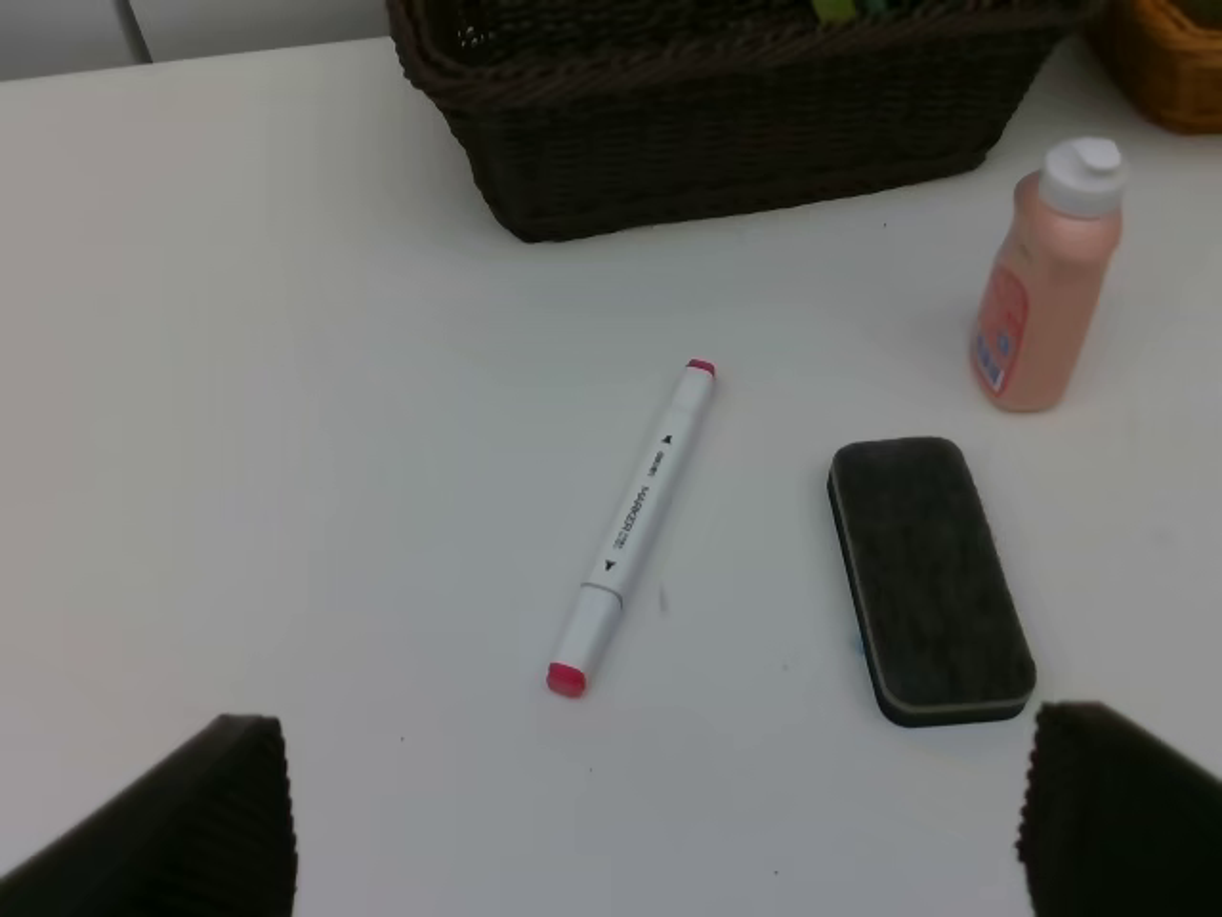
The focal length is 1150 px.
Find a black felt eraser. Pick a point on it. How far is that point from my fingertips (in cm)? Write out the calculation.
Where the fingertips would meet: at (653, 749), depth: about 12.4 cm
Black felt eraser: at (948, 658), depth: about 38.1 cm
Ahead = object depth - fingertip depth = 38.1 - 12.4 = 25.7 cm
Right of the fingertips: about 10.4 cm
Down from the fingertips: about 3.3 cm
Total distance = sqrt(ahead^2 + right^2 + down^2) = sqrt(25.7^2 + 10.4^2 + 3.3^2) = 27.9 cm
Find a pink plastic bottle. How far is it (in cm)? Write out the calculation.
Location: (1033, 323)
Edges: (997, 256), (1100, 287)
Span in pixels = sqrt((1100 - 997)^2 + (287 - 256)^2) = 108 px
True span: about 4.0 cm
Distance = focal length * true span / span in pixels = 1150 * 4.0 / 108 = 42.6 cm
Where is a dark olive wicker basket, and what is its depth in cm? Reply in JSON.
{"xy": [604, 115], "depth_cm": 46.1}
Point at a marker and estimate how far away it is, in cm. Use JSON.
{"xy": [604, 593], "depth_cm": 40.3}
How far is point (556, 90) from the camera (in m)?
0.44
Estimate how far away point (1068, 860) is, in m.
0.11
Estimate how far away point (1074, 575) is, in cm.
41.8
